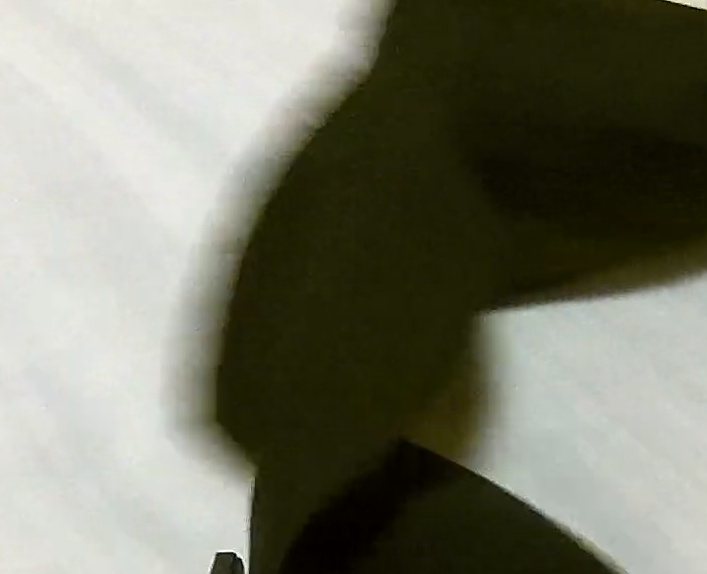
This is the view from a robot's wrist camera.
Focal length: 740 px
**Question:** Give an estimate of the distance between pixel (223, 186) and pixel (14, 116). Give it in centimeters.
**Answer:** 14.7 centimeters

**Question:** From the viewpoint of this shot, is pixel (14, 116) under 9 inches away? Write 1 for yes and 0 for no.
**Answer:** 0

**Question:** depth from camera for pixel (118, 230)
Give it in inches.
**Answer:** 12.0 inches

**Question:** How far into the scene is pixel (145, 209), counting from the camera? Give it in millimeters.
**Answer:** 307 millimeters

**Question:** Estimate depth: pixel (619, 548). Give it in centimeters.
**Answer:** 20.7 centimeters

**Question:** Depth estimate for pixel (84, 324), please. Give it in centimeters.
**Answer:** 29.0 centimeters

